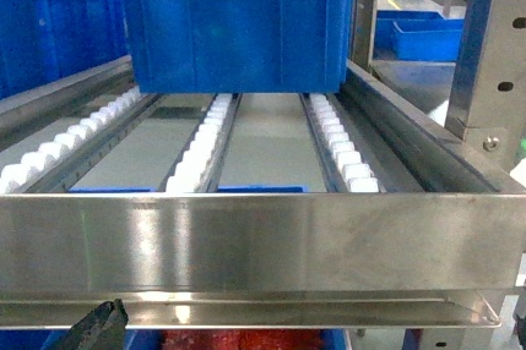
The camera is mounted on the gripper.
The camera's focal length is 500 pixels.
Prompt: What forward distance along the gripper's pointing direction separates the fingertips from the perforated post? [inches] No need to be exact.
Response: 12

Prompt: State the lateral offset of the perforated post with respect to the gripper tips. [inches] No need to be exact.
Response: 6 to the right

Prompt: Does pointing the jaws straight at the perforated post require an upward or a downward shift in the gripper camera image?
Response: up

